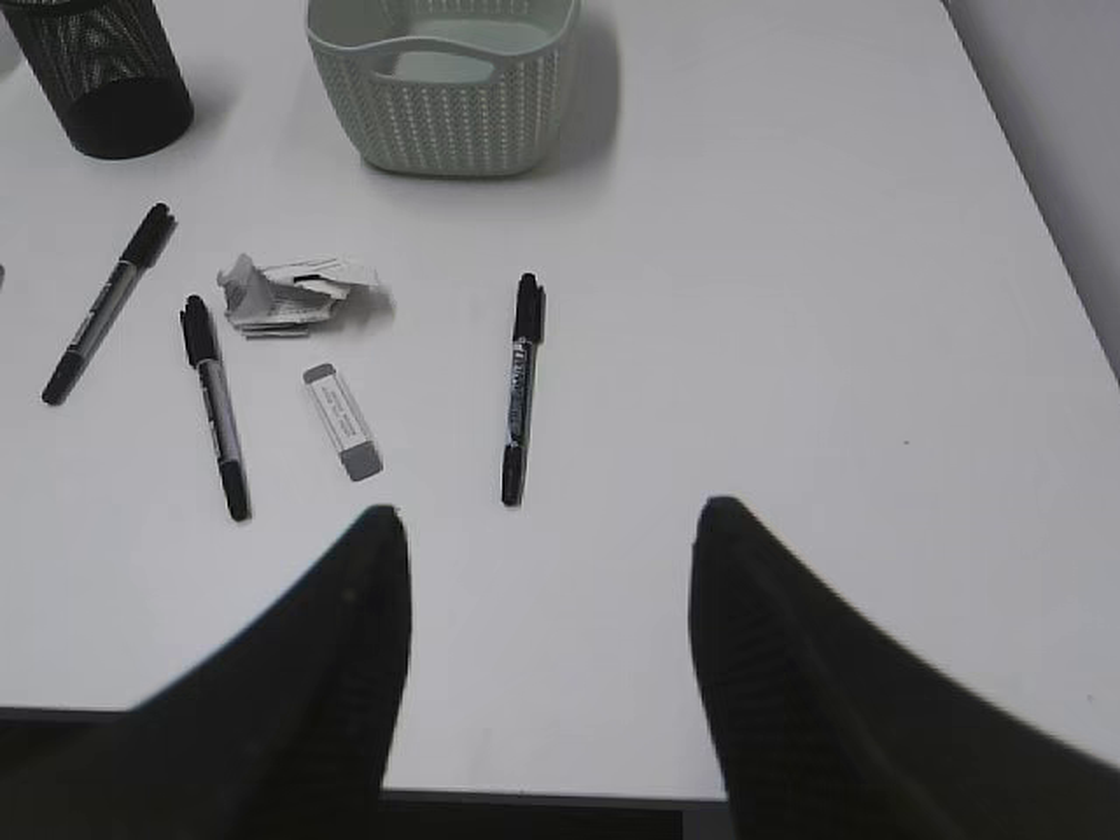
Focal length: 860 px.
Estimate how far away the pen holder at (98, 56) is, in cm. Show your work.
True size ≈ 7.3 cm
Opposite edges: (44, 89), (166, 40)
Size in the image = √((166 - 44)² + (89 - 40)²) = 131 px
Depth = focal length · true size / size in the image = 860 · 7.3 / 131 = 47.9 cm
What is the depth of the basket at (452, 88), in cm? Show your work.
True size ≈ 13.4 cm
Opposite edges: (326, 88), (569, 88)
Size in the image = 569 - 326 = 243 px
Depth = focal length · true size / size in the image = 860 · 13.4 / 243 = 47.4 cm
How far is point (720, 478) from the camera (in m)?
0.388
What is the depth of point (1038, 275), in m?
0.466
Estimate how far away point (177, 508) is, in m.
0.380
